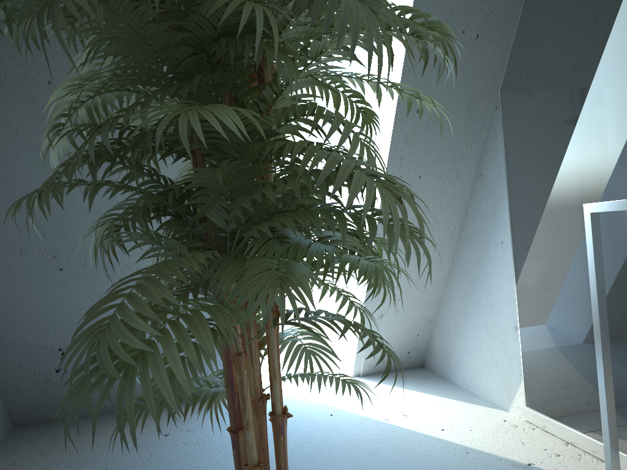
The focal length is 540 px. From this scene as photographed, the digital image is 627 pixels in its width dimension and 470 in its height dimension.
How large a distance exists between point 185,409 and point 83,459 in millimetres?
1460

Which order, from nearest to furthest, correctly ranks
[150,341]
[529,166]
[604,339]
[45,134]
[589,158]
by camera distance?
[150,341]
[45,134]
[604,339]
[589,158]
[529,166]

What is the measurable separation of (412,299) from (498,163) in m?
0.90

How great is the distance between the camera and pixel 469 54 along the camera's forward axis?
2.11 metres

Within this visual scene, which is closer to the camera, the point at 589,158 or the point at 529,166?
the point at 589,158

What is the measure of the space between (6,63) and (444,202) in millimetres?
1818

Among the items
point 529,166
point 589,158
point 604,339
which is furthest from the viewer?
point 529,166

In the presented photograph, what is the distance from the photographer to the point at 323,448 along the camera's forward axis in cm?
212

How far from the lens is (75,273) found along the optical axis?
228 cm

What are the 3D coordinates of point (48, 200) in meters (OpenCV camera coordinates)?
(-0.47, -0.06, 0.95)

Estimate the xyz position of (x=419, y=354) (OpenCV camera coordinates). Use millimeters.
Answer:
(612, 694, 3148)

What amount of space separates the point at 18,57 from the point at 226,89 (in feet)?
3.44

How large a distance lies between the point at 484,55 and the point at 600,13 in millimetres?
507

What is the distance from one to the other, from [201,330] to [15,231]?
66.2 inches

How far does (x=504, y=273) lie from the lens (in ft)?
7.54

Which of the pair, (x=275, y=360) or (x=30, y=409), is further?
(x=30, y=409)

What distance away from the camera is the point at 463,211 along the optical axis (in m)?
2.58

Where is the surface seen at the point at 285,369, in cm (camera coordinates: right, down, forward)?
(-17, 81, 328)

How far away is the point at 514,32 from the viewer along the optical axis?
2100 millimetres

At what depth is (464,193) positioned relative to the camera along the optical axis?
2.52 meters

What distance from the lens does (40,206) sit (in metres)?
1.03

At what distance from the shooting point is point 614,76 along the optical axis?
164cm

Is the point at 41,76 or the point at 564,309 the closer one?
the point at 41,76
